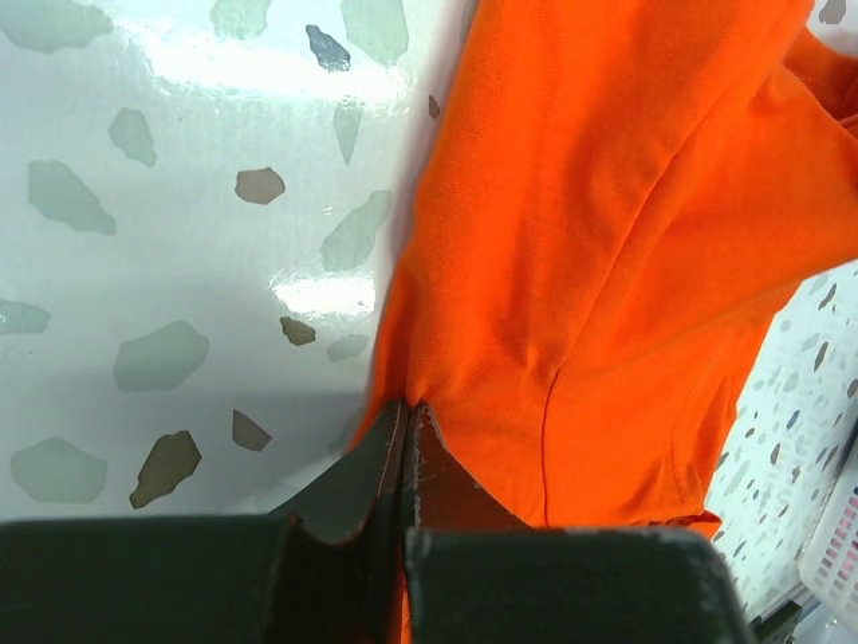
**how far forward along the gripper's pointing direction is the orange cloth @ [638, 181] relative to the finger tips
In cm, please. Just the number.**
5.1

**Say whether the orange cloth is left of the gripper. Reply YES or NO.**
NO

